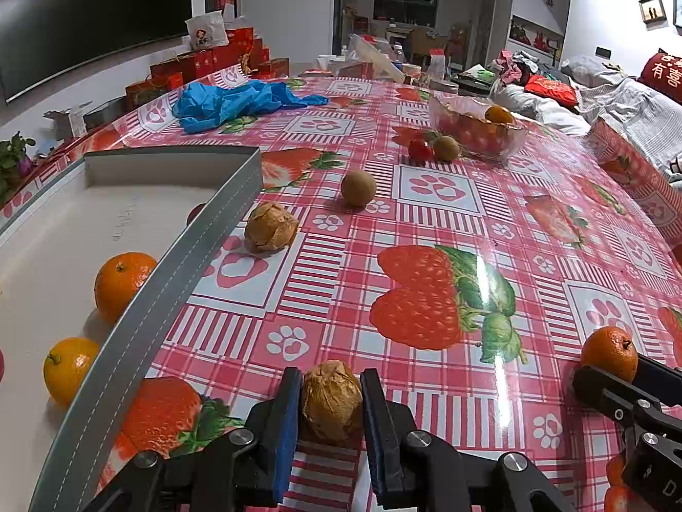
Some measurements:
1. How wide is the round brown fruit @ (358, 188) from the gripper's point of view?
2.5 centimeters
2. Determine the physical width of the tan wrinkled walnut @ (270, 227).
2.8 centimeters
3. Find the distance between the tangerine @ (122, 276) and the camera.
12.0 centimeters
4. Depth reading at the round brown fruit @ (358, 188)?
20.5 centimeters
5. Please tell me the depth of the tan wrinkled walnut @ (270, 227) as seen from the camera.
17.0 centimeters
